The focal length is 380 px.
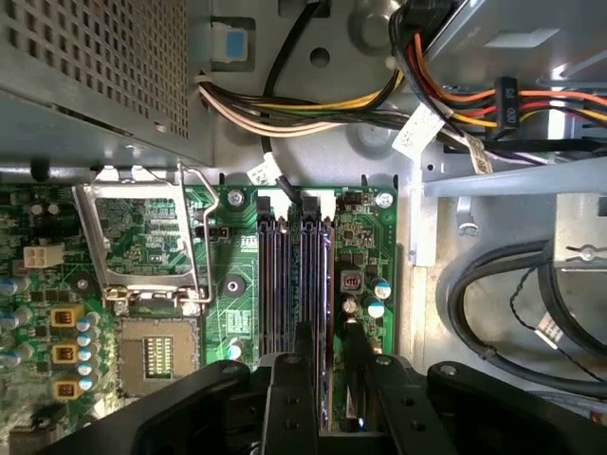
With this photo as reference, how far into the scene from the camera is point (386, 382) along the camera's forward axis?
0.102 metres

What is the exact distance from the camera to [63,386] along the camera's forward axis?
0.183 metres

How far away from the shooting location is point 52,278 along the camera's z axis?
185mm

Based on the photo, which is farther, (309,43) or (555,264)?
(309,43)

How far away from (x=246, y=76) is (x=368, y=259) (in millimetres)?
110

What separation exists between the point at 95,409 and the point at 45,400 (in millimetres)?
25

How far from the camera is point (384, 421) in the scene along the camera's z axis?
0.084 meters

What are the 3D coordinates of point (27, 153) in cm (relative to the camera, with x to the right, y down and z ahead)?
(-10.3, -2.9, 13.8)

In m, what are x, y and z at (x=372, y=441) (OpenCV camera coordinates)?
(0.015, 0.045, 0.081)

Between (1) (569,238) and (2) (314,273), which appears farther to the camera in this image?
(2) (314,273)

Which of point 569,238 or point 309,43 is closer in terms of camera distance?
point 569,238

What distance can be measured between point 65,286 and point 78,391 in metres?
0.052

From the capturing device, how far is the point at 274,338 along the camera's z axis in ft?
0.595

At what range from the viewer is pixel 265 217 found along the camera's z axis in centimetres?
16.9

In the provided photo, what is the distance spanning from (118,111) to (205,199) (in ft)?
0.283

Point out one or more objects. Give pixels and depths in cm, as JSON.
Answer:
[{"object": "open processor socket", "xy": [156, 356], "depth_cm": 18.8}, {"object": "ram", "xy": [327, 284], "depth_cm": 17.5}]

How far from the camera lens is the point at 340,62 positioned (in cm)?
18.7

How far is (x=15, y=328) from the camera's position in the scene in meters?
0.186
